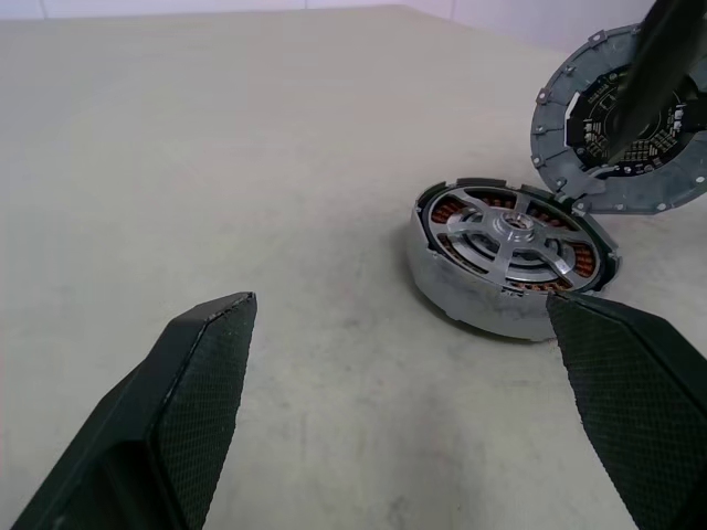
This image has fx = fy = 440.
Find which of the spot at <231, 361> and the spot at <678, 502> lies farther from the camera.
The spot at <231, 361>
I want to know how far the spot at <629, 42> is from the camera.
~0.172 m
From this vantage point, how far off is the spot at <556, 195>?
~0.211 m
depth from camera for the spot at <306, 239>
~0.229 m
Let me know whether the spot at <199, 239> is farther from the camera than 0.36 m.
No
